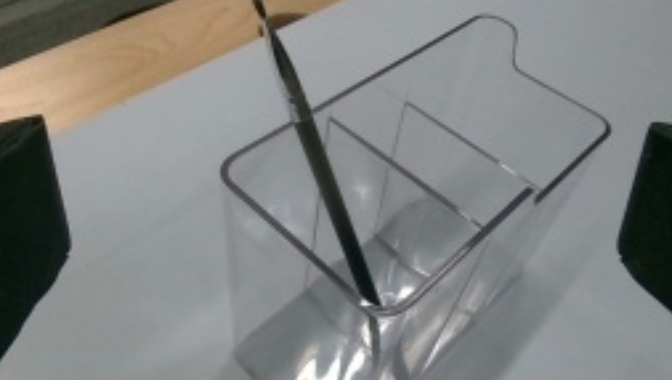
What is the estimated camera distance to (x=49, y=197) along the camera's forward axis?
0.084 m

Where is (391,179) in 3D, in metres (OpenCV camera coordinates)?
(0.016, -0.003, 0.170)

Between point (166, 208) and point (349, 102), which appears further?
point (166, 208)

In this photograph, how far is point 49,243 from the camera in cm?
8.4

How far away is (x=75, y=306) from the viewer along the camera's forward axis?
0.226 metres

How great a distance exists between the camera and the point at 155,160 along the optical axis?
0.286m

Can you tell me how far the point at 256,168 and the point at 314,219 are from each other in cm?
4.0

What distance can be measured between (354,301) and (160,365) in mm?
119

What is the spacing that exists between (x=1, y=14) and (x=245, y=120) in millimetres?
1460

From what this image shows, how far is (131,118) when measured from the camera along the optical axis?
0.999 feet

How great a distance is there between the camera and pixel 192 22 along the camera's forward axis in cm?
40.9

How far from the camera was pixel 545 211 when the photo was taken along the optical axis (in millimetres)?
198

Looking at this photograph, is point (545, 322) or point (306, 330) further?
point (545, 322)

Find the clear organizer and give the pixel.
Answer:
[490,205]

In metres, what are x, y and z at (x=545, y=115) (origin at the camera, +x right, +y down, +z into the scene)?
(0.078, -0.028, 0.217)

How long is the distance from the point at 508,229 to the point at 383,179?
0.038m

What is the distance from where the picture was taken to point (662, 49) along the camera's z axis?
411 millimetres

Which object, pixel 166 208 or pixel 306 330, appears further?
pixel 166 208
